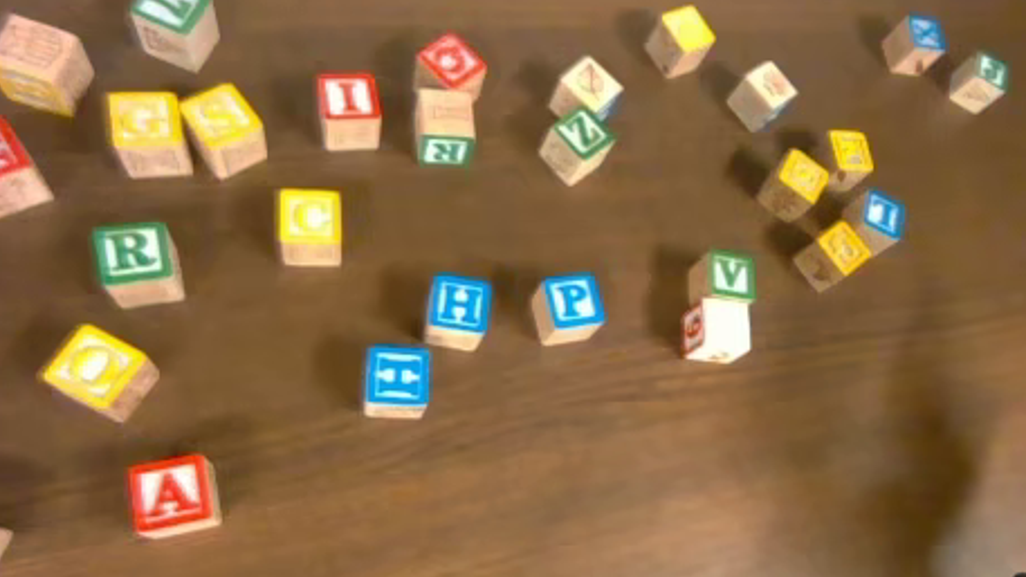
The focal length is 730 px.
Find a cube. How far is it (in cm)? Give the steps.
Location: (39, 68)
Edge pixels: (25, 104), (51, 27)
Apparent size = sqrt((51 - 25)^2 + (104 - 27)^2) = 81 px
Real size ≈ 4.1 cm
Distance from the camera = focal length * real size / apparent size = 730 * 4.1 / 81 = 37.0 cm
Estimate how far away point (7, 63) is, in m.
0.350
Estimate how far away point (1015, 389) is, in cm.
54.0
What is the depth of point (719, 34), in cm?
54.7
